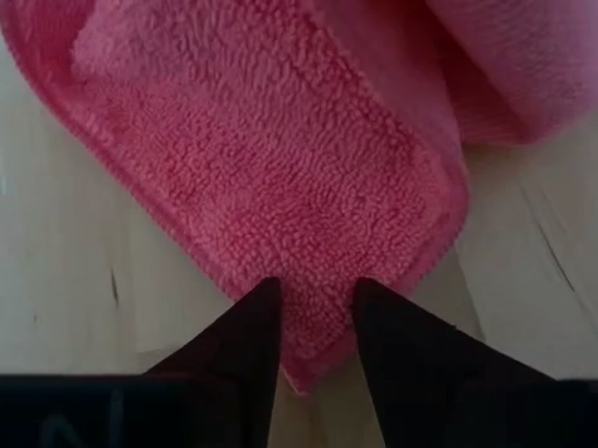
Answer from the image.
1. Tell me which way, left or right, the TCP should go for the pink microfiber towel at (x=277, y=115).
left
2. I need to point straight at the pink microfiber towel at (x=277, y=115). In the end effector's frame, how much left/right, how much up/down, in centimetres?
left by 1.3 / up by 4.7
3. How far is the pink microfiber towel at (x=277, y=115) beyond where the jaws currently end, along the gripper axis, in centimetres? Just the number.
1.7
